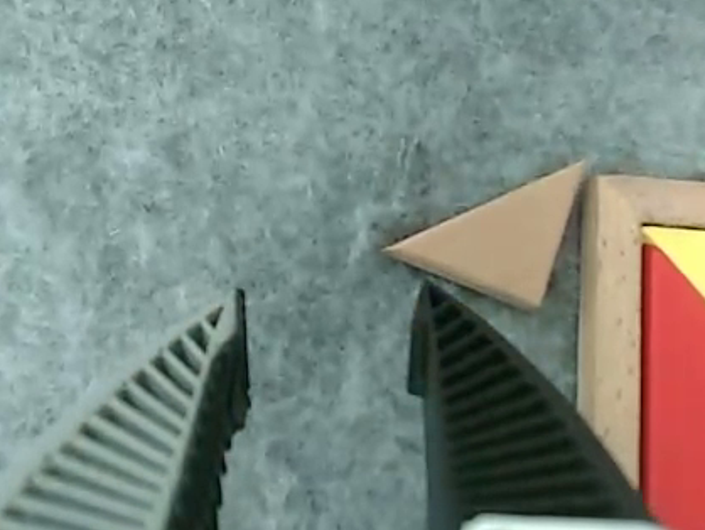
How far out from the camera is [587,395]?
16.1cm

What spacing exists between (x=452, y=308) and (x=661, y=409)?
6.2 centimetres

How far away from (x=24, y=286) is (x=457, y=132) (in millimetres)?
93

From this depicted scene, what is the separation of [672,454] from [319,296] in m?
0.076

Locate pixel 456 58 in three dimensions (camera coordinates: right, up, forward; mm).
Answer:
(22, 45, 164)

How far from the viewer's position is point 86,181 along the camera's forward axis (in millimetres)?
149

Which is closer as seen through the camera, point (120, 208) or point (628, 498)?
point (628, 498)

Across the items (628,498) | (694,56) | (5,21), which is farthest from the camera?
(694,56)

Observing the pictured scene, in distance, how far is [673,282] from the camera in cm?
16.0

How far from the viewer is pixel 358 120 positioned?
0.159 metres

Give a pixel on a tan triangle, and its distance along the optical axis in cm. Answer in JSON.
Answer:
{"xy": [501, 242], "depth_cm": 15.6}

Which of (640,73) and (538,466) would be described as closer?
(538,466)

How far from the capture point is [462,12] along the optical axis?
0.165 metres

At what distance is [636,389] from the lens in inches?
6.25

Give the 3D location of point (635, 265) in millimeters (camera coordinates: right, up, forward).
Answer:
(58, 0, 161)

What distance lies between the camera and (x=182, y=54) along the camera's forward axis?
154 mm

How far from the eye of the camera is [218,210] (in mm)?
153

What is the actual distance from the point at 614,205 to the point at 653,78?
0.105 feet
